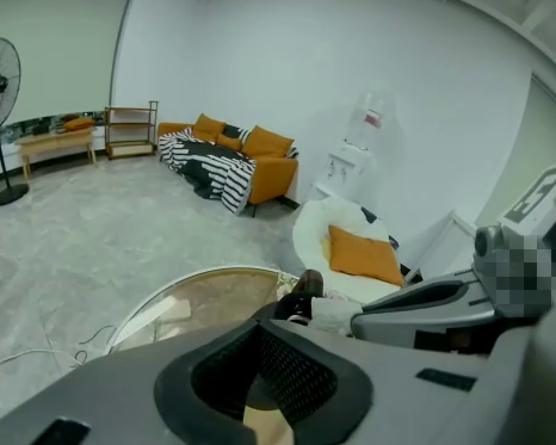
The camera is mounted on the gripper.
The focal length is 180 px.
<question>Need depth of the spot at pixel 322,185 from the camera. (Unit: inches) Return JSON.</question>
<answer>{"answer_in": 59.1}</answer>
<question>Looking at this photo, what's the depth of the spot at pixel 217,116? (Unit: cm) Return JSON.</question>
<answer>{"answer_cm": 211.7}</answer>
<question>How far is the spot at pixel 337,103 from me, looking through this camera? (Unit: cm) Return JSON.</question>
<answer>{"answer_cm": 149.4}</answer>
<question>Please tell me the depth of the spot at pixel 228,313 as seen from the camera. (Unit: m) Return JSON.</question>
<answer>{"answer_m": 0.386}</answer>
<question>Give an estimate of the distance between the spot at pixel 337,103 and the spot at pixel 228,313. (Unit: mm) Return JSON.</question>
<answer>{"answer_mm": 1851}</answer>
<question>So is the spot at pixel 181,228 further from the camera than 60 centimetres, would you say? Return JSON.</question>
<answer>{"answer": true}</answer>
